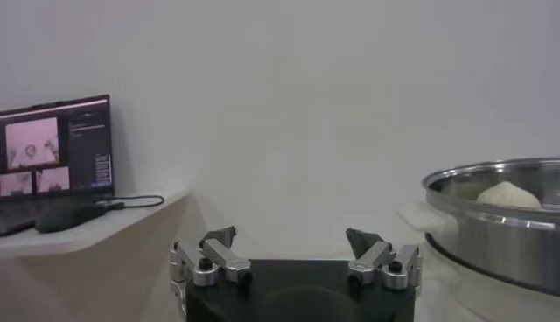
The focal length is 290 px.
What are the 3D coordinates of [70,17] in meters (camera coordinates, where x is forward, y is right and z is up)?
(0.740, -0.548, 0.376)

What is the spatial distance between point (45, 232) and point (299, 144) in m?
0.494

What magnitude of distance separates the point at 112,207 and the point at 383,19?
27.09 inches

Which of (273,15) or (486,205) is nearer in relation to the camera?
(486,205)

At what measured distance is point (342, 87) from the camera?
652mm

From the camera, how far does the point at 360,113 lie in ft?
2.135

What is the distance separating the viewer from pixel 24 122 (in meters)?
0.737

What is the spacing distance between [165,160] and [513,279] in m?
0.695

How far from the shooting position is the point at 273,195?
694mm

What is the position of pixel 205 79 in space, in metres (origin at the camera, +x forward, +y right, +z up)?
(0.696, -0.185, 0.201)

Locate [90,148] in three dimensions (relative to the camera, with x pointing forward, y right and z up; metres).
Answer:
(0.710, -0.475, 0.034)

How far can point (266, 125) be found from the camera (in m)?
0.683

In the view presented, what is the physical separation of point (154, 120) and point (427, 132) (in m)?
0.650

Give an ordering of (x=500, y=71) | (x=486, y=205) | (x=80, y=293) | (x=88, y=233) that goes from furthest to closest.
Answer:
(x=80, y=293), (x=500, y=71), (x=88, y=233), (x=486, y=205)

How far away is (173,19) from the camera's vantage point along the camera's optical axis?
2.291 ft

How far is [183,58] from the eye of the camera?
0.701 metres

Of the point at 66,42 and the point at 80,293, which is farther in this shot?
the point at 80,293

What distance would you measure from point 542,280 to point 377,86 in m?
0.479

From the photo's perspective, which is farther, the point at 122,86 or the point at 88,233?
the point at 122,86

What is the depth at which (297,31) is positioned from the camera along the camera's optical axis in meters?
0.658

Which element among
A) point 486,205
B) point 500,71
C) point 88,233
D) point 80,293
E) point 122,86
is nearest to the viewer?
point 486,205

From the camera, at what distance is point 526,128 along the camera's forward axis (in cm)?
59.6

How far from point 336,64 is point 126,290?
2.647ft
